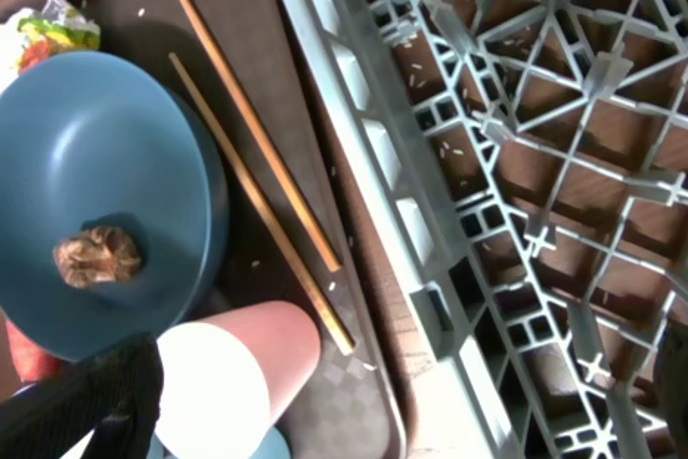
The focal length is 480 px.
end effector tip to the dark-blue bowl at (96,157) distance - 14.0 inches
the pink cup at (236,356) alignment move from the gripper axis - 3.5 inches left and 4.0 inches down
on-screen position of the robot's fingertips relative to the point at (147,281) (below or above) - below
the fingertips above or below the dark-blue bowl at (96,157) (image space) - below
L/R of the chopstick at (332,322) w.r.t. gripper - left
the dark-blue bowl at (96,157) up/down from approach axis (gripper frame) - 2.0 inches down
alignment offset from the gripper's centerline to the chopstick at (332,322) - 2.1 inches left and 5.2 inches down
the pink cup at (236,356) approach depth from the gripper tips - 4.3 inches
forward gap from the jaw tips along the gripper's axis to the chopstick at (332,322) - 6.9 inches
